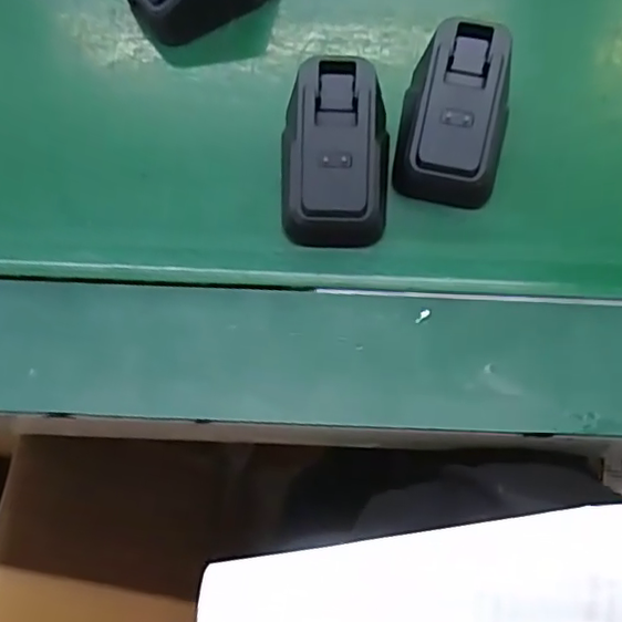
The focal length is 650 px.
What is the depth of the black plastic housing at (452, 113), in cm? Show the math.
Opposite edges: (469, 19), (441, 204)
Actual span: about 7.7 cm
Span in the image = sqrt((469 - 441)^2 + (204 - 19)^2) = 187 px
Distance from the camera = focal length * actual span / span in the image = 650 * 7.7 / 187 = 26.8 cm
